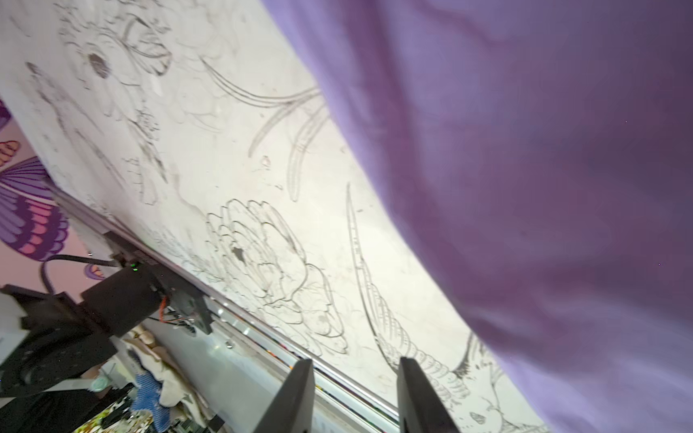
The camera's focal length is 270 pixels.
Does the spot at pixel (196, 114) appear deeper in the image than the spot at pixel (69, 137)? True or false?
False
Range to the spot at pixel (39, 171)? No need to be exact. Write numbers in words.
Forty-six centimetres
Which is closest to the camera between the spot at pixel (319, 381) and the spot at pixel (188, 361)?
The spot at pixel (319, 381)
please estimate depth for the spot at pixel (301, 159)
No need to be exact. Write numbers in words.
Thirteen centimetres
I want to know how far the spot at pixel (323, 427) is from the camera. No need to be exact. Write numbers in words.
Twenty-eight centimetres
